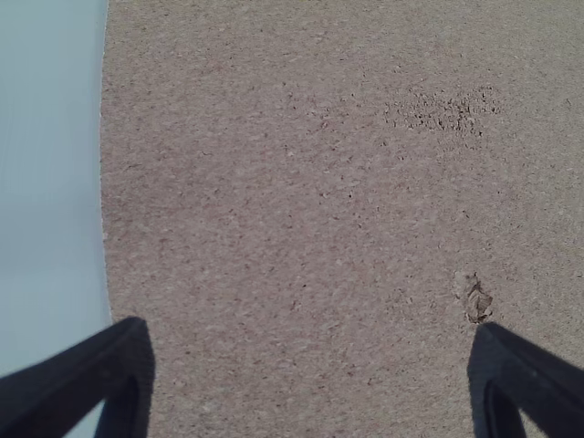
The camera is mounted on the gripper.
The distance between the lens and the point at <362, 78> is 7.0 in.
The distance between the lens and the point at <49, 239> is 5.9 in.
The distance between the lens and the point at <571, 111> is 7.5 in.
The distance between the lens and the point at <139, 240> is 6.1 in.
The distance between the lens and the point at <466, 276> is 6.5 in.
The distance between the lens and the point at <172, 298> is 5.9 in.
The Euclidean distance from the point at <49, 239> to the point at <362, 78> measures 5.0 in.
